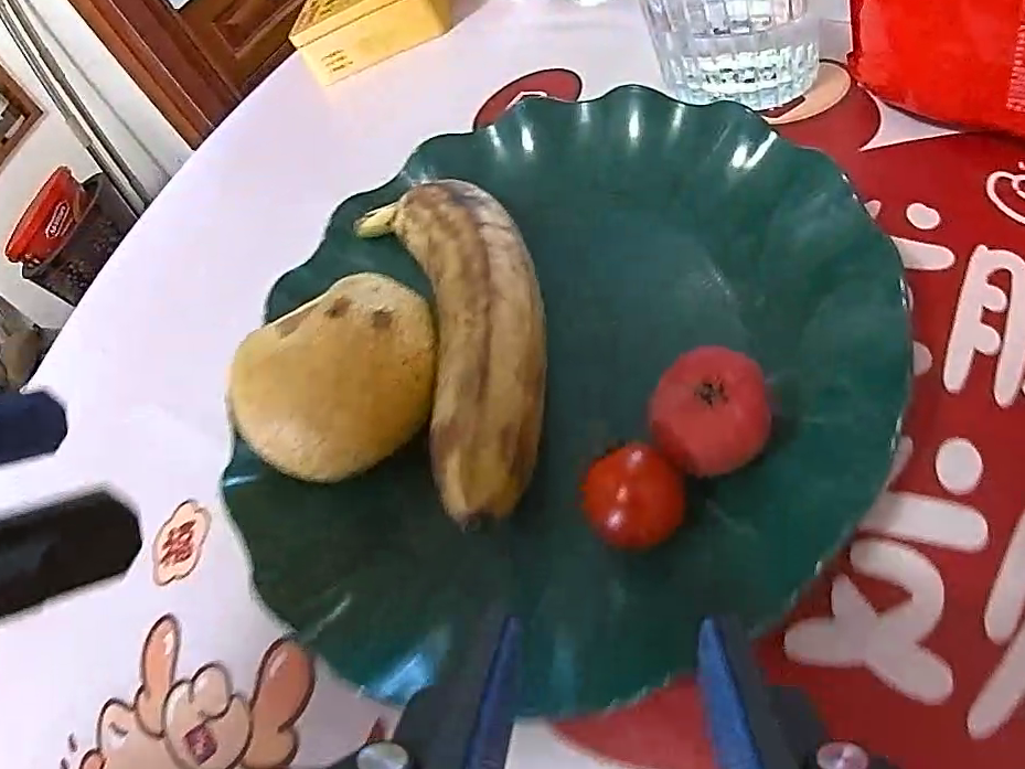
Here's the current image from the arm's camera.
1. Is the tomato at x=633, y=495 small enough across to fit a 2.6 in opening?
yep
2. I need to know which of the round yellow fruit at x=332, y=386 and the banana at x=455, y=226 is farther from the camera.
banana
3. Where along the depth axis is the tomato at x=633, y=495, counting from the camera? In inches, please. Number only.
7.0
